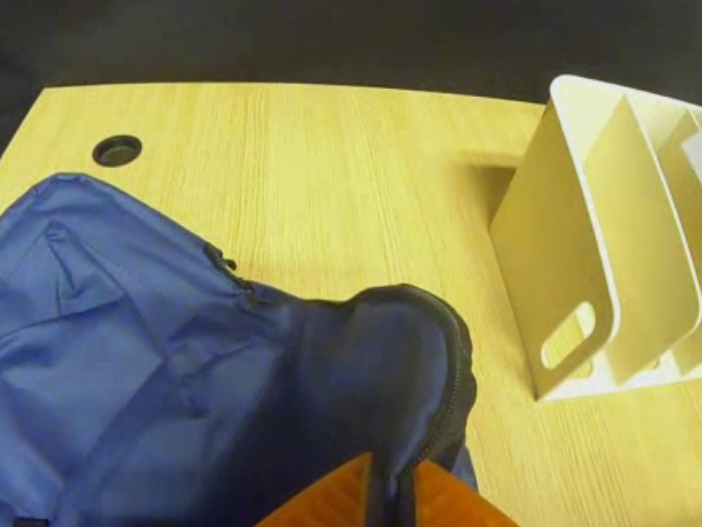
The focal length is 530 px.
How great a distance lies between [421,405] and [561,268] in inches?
11.54

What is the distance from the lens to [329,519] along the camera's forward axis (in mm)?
104

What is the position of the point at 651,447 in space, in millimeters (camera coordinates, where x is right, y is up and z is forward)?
(276, -196, 392)

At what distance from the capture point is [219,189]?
0.534 m

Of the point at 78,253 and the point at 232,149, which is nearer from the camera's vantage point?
the point at 78,253

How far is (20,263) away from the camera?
0.299 metres

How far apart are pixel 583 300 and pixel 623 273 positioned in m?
0.110

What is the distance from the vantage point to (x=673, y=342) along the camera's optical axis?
14.42 inches

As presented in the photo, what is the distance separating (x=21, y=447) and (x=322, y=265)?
12.75 inches

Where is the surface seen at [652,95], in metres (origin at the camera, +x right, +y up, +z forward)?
(0.299, 0.190, 0.425)

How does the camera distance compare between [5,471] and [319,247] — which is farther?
[319,247]

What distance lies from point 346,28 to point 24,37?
0.393m

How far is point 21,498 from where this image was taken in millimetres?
225

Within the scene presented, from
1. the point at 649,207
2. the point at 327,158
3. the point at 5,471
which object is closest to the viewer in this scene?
the point at 5,471

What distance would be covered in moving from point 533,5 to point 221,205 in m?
0.454

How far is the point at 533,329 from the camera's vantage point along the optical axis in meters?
0.441

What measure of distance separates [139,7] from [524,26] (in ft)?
1.523

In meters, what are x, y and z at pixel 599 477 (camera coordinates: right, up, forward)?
(0.210, -0.210, 0.370)

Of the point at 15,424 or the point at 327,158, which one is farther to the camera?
the point at 327,158

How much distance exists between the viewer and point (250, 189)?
54.1 cm

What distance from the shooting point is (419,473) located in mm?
129

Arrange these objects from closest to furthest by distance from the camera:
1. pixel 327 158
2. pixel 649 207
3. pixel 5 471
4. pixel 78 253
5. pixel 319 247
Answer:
1. pixel 5 471
2. pixel 78 253
3. pixel 649 207
4. pixel 319 247
5. pixel 327 158

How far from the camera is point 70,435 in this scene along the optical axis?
0.808 ft
